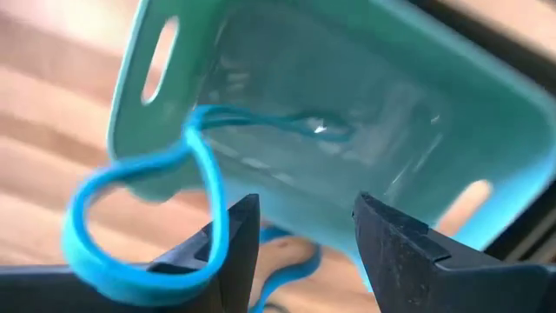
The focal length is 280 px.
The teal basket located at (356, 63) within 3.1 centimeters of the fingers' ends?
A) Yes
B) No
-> B)
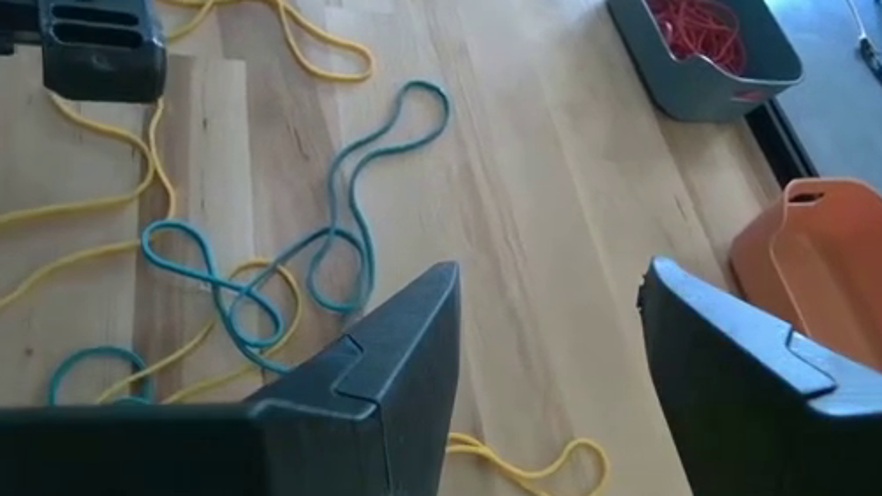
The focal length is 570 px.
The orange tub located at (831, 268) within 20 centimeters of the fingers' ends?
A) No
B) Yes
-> A)
